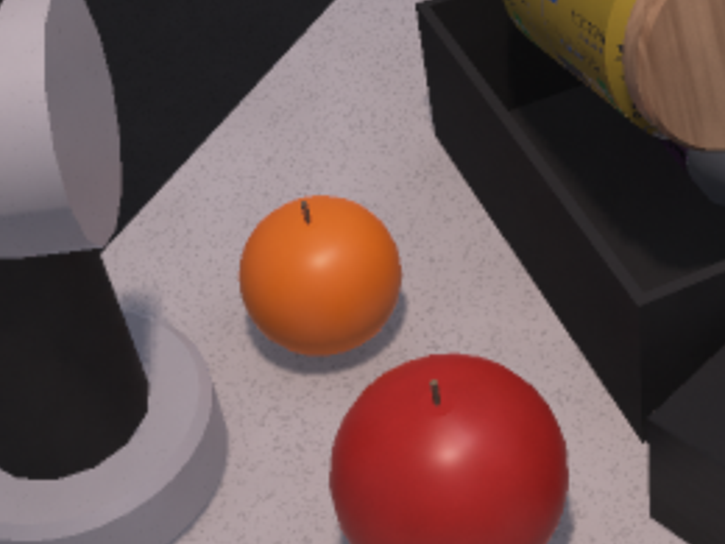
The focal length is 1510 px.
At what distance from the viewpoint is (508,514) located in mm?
478

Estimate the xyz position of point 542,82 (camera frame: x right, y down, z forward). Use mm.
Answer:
(83, -88, 688)

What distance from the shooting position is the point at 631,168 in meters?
0.654

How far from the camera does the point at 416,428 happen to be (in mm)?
482

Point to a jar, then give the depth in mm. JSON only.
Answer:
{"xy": [667, 1], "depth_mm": 499}

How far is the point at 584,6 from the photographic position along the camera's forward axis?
1.757 feet

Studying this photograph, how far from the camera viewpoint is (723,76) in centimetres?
52.0

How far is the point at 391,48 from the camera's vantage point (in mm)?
743

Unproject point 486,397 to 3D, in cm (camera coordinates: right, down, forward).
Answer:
(4.0, 4.0, 48.8)

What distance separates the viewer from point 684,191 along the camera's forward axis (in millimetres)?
639

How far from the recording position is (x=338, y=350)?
588 millimetres
